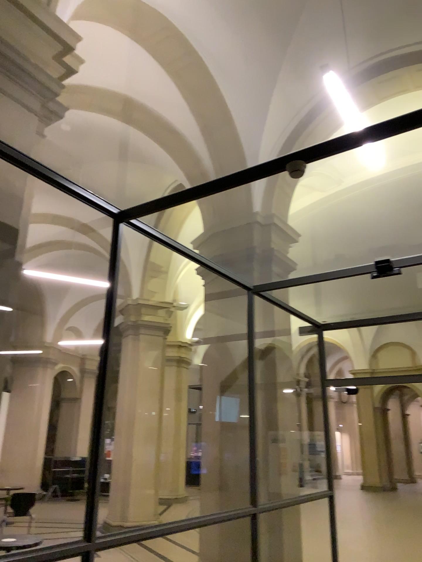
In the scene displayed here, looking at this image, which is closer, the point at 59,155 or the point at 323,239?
the point at 59,155

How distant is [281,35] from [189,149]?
922mm

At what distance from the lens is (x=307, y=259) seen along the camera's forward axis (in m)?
4.20

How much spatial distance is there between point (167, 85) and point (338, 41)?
0.78m

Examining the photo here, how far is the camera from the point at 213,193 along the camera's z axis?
2990 millimetres

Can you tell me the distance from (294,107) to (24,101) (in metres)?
1.34

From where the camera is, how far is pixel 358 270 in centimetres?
432

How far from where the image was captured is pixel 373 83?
2.17 m

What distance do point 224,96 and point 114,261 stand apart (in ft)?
4.78

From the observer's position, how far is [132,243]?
3.51 m

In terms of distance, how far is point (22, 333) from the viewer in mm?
3191

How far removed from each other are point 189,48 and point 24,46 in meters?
0.70

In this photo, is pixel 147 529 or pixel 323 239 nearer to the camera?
pixel 147 529

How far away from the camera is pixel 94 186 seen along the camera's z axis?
3.14 meters

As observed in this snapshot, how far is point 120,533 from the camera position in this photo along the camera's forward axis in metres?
2.88

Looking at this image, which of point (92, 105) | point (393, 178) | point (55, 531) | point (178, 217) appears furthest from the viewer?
point (178, 217)

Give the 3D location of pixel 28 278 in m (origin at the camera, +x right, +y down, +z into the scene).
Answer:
(-1.24, 0.03, 3.20)

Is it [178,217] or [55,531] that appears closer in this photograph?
[55,531]

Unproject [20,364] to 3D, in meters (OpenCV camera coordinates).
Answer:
(-1.27, 0.60, 3.13)

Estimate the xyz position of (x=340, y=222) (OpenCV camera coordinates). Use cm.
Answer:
(98, -40, 350)

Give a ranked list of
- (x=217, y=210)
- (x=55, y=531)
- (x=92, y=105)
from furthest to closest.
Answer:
(x=217, y=210), (x=55, y=531), (x=92, y=105)

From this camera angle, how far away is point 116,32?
1885 mm

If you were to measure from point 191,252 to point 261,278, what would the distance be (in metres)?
0.94
